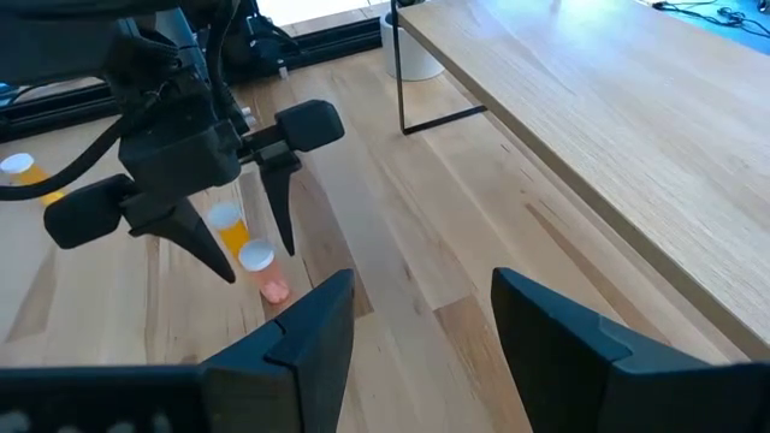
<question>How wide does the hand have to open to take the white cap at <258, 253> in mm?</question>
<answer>26 mm</answer>
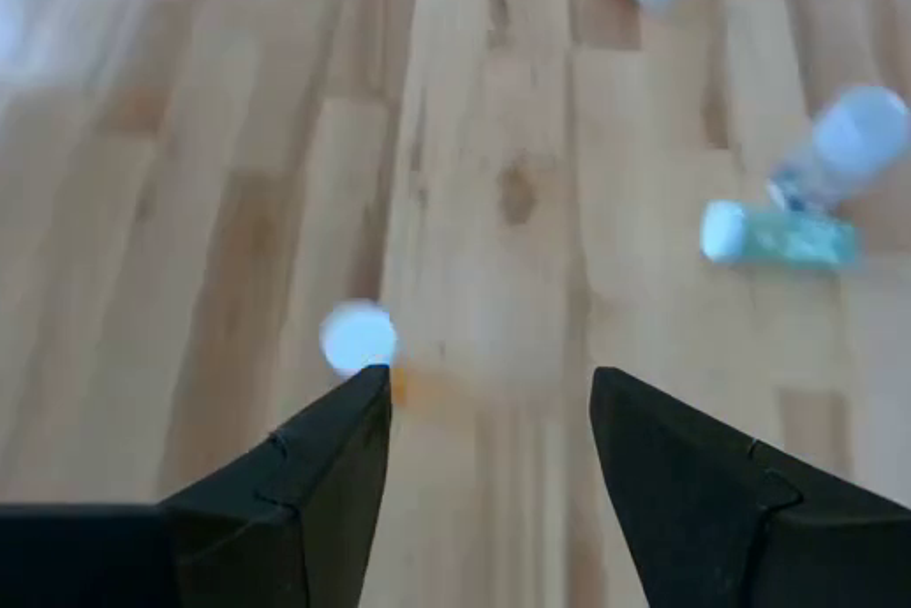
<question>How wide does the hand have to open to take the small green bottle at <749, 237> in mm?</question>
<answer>24 mm</answer>
